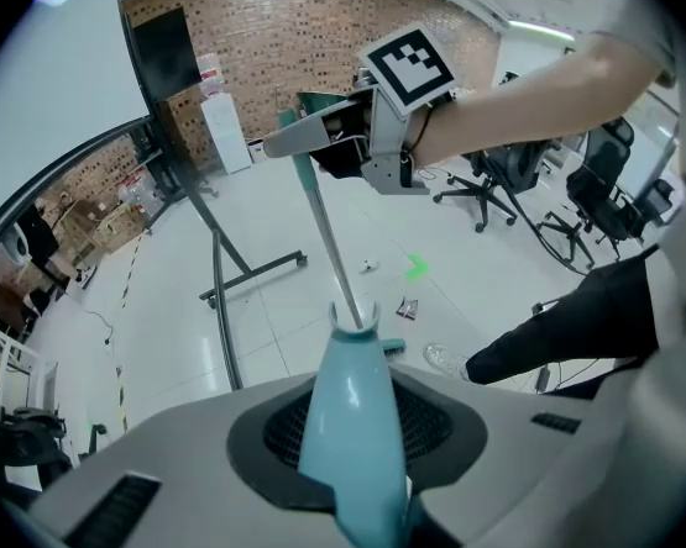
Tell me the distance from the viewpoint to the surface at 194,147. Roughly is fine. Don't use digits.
one hundred fifty-eight centimetres
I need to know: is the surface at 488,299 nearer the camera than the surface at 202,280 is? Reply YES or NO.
YES
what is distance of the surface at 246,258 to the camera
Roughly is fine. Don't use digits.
one hundred four centimetres
